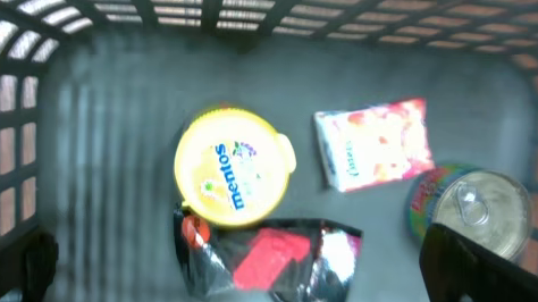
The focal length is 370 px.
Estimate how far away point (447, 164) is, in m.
0.29
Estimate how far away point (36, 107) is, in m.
0.24
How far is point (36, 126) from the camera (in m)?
0.25
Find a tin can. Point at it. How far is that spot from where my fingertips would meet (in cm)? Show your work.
Where the fingertips would meet: pixel (233, 245), depth ~ 9.5 cm
Tin can: pixel (468, 198), depth ~ 25.7 cm
Forward = object depth - fingertip depth = 25.7 - 9.5 = 16.2 cm
Right of the fingertips ~ 16.3 cm
Down from the fingertips ~ 2.5 cm
Distance = sqrt(forward**2 + right**2 + down**2) = sqrt(16.2**2 + 16.3**2 + 2.5**2) = 23.1 cm
